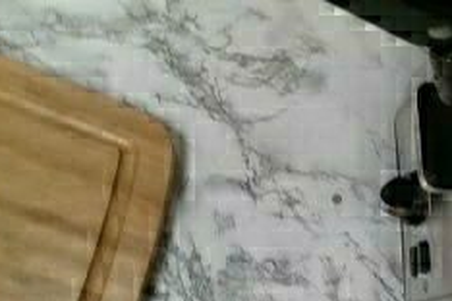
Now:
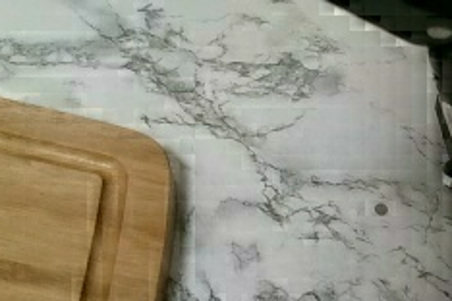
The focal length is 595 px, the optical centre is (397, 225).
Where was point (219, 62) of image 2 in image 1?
[223, 51]
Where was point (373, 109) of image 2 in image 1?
[347, 111]
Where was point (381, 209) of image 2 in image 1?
[336, 199]
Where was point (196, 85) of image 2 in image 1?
[201, 71]
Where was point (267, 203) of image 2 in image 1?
[246, 182]
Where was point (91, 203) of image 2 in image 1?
[110, 172]
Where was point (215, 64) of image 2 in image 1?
[220, 53]
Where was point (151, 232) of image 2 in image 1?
[153, 201]
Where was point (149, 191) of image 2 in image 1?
[155, 168]
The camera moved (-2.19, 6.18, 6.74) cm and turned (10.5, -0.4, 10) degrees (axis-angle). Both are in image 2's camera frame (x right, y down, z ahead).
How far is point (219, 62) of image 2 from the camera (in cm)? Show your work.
Same point in image 1: (223, 51)
Lens distortion: small
Without the rotation = (223, 51) rotated by (-10.5, 0.4, -10) degrees = (215, 195)
Disparity in y = 195 - 62 = 133 px
Pixels from centre = 195 - 225 = -30 px
Depth = (focal length × move down - pixels from centre × move ahead) / disparity = (595 × 6.18 - (-30) × 6.74) / 133 = (3677.1 - (-202.2)) / 133 = 3879.3 / 133 = 29.2 cm
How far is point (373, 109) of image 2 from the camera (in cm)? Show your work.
Same point in image 1: (347, 111)
Lens distortion: small
Without the rotation = (347, 111) rotated by (-10.5, 0.4, -10) degrees = (343, 231)
Disparity in y = 231 - 109 = 122 px
Pixels from centre = 231 - 225 = 6 px
Depth = (focal length × move down - pixels from centre × move ahead) / disparity = (595 × 6.18 - 6 × 6.74) / 122 = (3677.1 - 40.44) / 122 = 3636.66 / 122 = 29.8 cm
